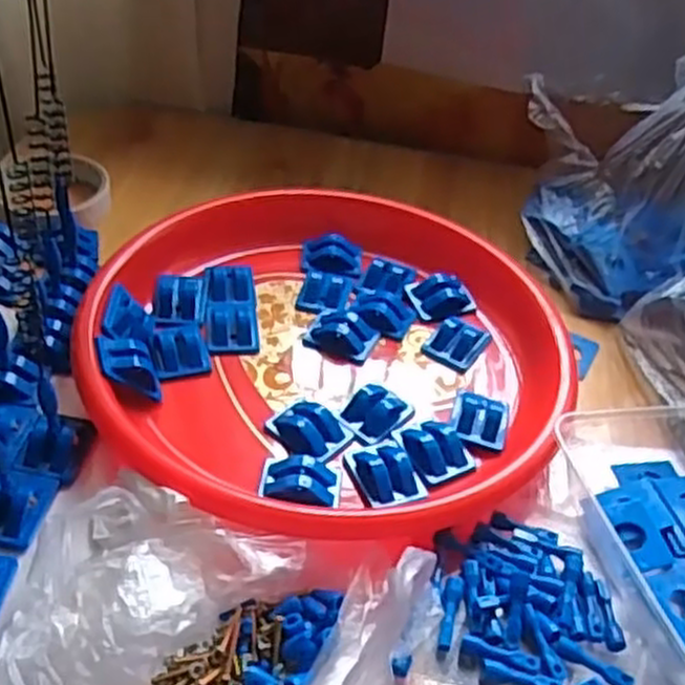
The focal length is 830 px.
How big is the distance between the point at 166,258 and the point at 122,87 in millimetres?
290

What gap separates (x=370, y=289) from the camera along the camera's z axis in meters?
0.590

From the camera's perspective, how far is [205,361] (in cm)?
52.2

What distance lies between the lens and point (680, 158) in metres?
0.566

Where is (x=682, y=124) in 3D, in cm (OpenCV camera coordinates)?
(23.1, -14.8, 57.3)

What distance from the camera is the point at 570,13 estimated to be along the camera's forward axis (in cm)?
72.3

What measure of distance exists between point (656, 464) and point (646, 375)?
0.077m

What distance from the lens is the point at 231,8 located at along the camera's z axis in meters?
0.747

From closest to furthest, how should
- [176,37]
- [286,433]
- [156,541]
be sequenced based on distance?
[156,541]
[286,433]
[176,37]

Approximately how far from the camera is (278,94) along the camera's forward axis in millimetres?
789

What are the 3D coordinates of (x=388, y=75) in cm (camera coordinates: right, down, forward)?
(4.1, -24.0, 75.3)

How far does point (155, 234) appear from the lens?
0.567 metres

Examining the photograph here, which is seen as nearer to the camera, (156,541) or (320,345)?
(156,541)

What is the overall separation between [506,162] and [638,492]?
0.388 m

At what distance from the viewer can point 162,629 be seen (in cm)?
35.6

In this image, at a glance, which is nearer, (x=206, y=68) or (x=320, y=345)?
(x=320, y=345)

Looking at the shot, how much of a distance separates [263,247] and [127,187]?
14.3 centimetres

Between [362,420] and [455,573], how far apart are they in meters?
0.112

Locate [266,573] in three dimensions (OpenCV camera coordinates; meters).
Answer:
(-0.036, 0.109, 0.387)

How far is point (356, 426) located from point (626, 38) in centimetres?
43.7

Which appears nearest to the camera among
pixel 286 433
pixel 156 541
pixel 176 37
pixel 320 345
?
pixel 156 541

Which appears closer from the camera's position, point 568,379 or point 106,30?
point 568,379

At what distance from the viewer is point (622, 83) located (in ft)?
2.368
